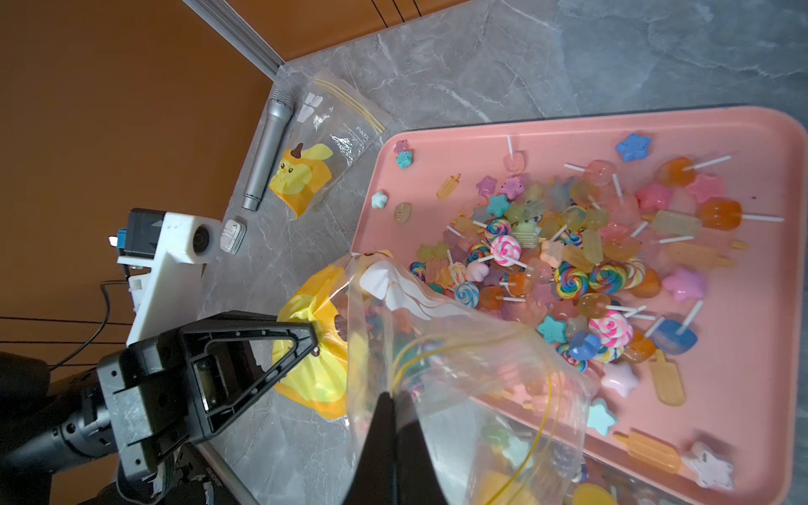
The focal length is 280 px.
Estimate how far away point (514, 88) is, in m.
0.34
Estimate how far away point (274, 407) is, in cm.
40.3
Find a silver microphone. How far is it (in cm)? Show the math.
Location: (279, 106)
Endpoints: (246, 209), (286, 88)
Size in the image = sqrt((286 - 246)**2 + (209 - 88)**2) = 127 px
Real size ~ 23.7 cm
Distance from the camera = focal length * real size / size in the image = 280 * 23.7 / 127 = 52.3 cm
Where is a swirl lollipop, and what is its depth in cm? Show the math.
Location: (570, 277)
Endpoints: (561, 298), (577, 269)
Size in the image = sqrt((577 - 561)**2 + (298 - 269)**2) = 33 px
Real size ~ 2.7 cm
Distance from the camera = focal length * real size / size in the image = 280 * 2.7 / 33 = 22.9 cm
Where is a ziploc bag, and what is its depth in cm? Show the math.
Location: (338, 123)
Endpoints: (270, 188), (359, 93)
Size in the image = sqrt((359 - 270)**2 + (188 - 93)**2) = 130 px
Real size ~ 19.4 cm
Distance from the camera = focal length * real size / size in the image = 280 * 19.4 / 130 = 41.8 cm
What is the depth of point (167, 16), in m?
0.54
